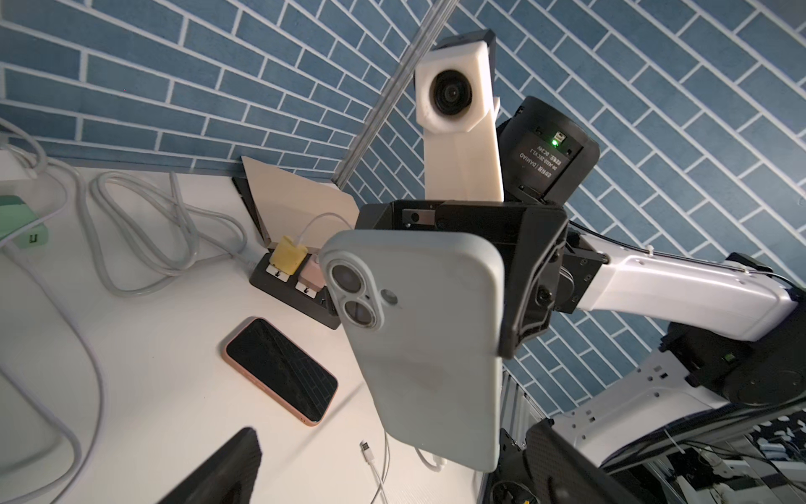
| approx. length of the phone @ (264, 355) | 148 millimetres |
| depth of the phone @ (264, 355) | 365 millimetres |
